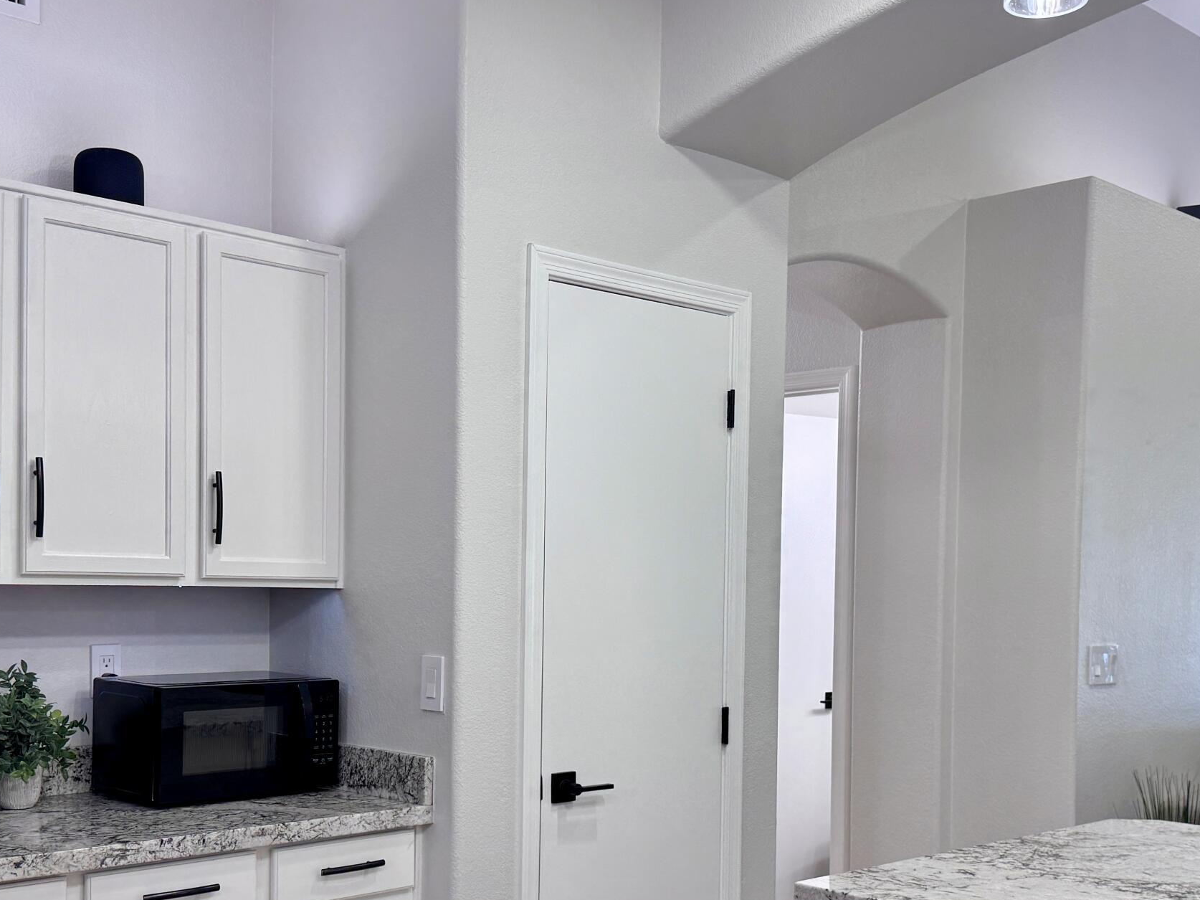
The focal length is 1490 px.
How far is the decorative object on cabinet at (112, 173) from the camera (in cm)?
313.3
